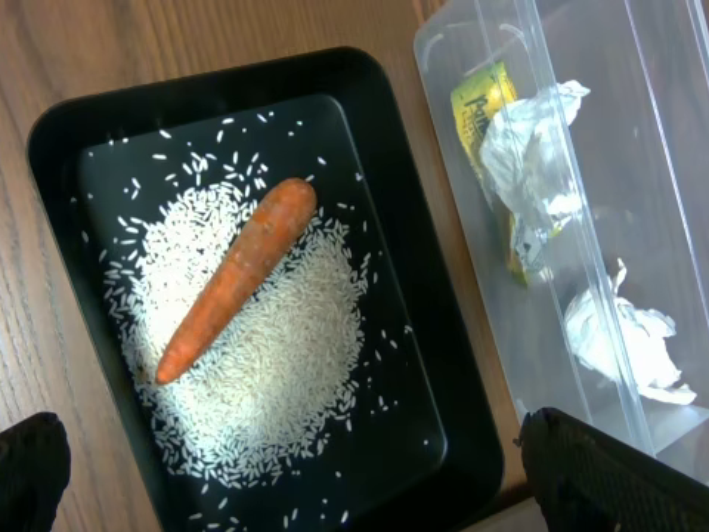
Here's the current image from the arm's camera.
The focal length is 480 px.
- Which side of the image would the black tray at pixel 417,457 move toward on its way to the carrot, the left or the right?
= left
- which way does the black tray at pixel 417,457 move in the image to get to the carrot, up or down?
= up
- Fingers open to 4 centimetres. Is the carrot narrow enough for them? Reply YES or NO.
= YES
